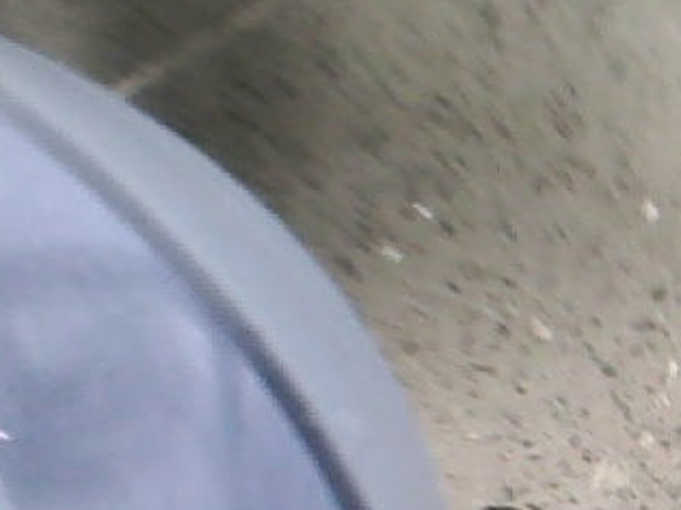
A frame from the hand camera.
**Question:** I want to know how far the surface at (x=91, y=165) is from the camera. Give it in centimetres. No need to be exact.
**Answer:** Looks like 8cm.

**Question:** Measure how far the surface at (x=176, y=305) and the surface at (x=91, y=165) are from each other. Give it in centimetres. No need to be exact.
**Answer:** It's about 5cm.

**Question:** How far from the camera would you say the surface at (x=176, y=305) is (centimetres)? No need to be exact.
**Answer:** 13cm, roughly.

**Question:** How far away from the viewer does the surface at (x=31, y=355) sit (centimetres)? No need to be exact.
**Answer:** The surface at (x=31, y=355) sits about 14cm away.

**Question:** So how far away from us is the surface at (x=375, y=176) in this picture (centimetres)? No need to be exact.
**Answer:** 21cm from the camera.

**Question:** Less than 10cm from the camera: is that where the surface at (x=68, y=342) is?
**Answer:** Nope

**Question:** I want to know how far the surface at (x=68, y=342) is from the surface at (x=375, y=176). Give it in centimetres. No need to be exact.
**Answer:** Approximately 9cm.

